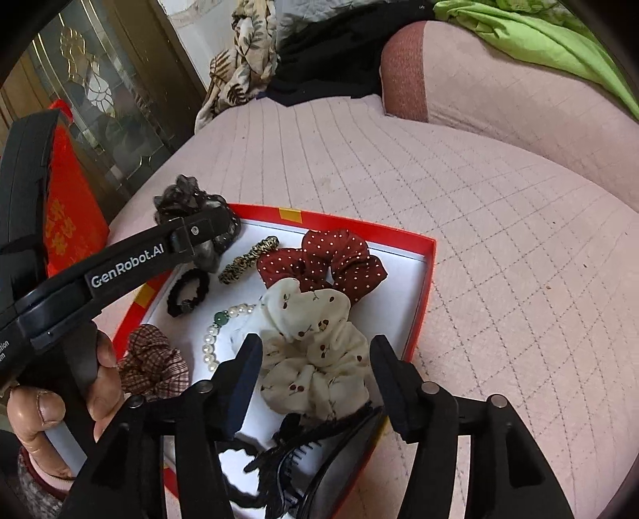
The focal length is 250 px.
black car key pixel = not in this picture
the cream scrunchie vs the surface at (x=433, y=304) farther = the surface at (x=433, y=304)
